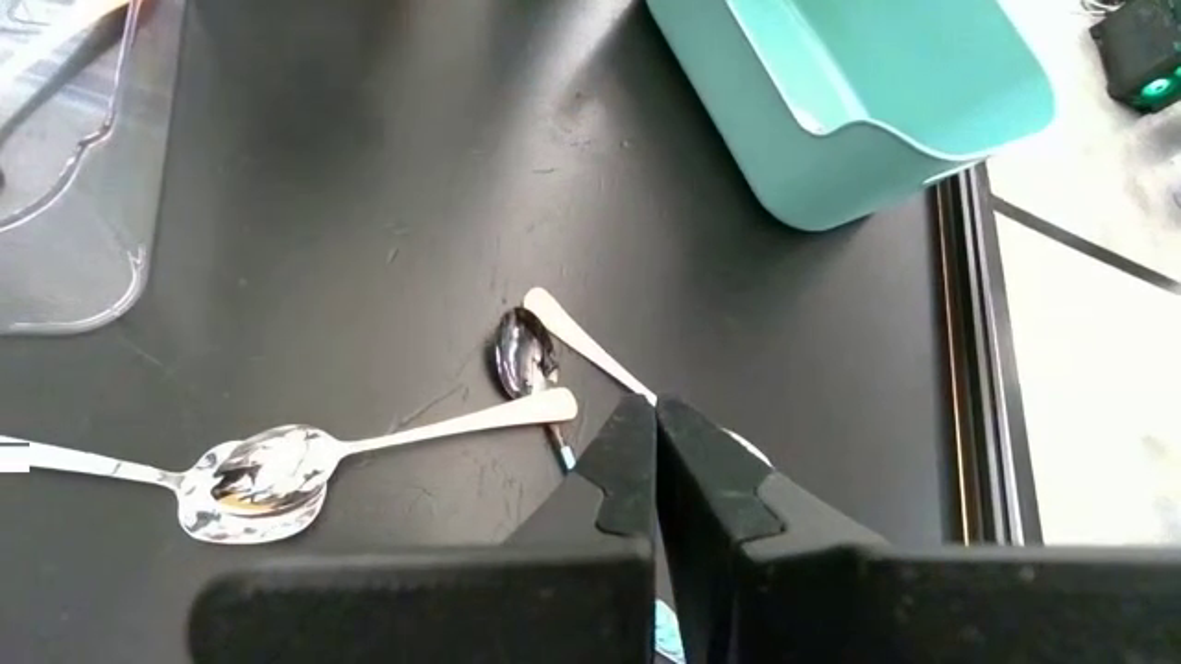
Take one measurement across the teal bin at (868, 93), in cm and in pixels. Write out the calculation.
Real size ≈ 21.5 cm
Opposite edges: (711, 115), (1052, 115)
Size in pixels = 1052 - 711 = 341 px
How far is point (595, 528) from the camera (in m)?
0.06
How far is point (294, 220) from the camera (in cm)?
30.6
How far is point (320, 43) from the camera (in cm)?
34.9
